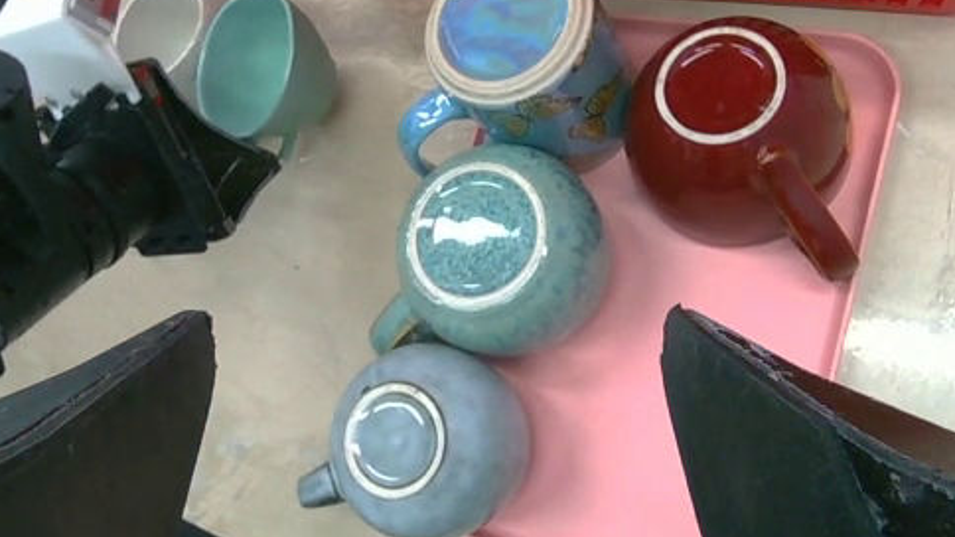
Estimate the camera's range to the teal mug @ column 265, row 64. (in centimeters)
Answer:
~50.3 cm
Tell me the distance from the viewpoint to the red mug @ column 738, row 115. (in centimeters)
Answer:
~33.5 cm
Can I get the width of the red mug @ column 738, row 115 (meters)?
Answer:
~0.100 m
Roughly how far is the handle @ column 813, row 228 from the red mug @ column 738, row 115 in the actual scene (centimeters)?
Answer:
~6.0 cm
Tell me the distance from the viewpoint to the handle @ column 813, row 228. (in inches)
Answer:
~13.3 in
